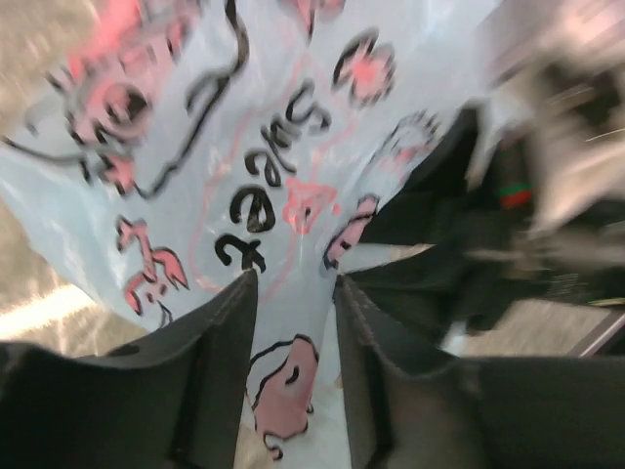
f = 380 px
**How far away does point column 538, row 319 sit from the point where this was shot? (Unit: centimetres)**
43.0

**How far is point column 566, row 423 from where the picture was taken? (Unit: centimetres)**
3.0

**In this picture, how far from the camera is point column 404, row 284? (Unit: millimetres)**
184

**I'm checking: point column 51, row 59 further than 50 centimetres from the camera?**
nope

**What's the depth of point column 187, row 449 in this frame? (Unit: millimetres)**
65

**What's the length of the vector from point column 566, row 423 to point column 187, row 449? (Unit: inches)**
2.3

